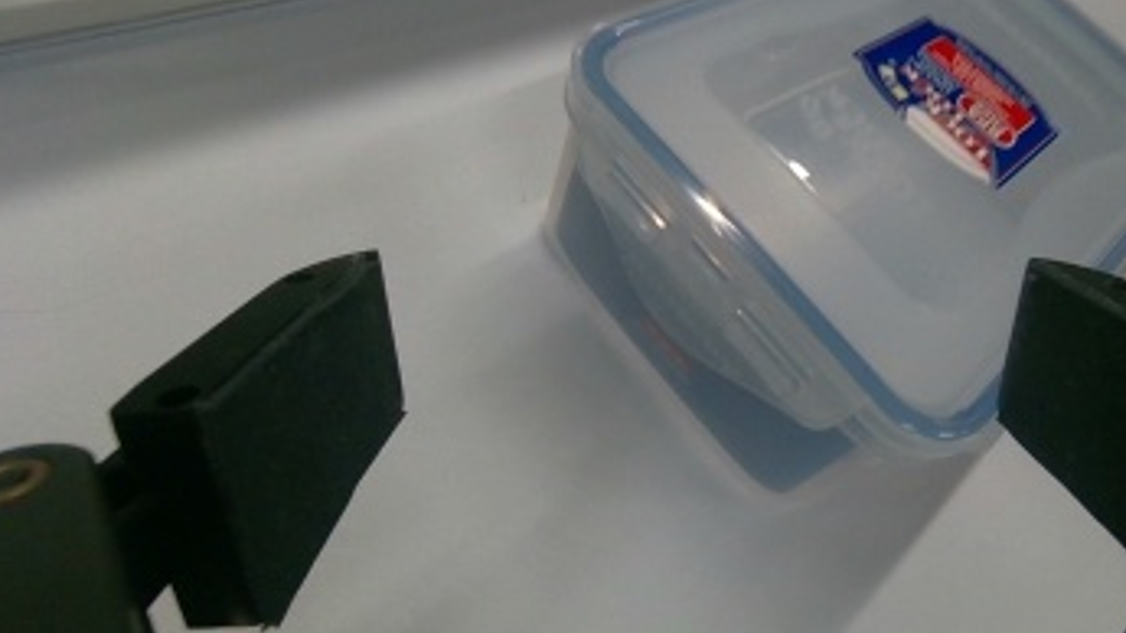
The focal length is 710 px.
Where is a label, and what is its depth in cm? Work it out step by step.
Pixel: (967, 106)
Opposite edges: (891, 33), (1022, 164)
Span in pixels = sqrt((1022 - 891)^2 + (164 - 33)^2) = 185 px
True span ≈ 5.0 cm
Distance from the camera = focal length * true span / span in pixels = 710 * 5.0 / 185 = 19.2 cm
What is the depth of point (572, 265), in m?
0.210
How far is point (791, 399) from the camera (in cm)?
14.5
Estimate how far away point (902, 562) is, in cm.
19.6
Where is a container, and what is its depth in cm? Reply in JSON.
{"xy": [866, 125], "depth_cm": 17.1}
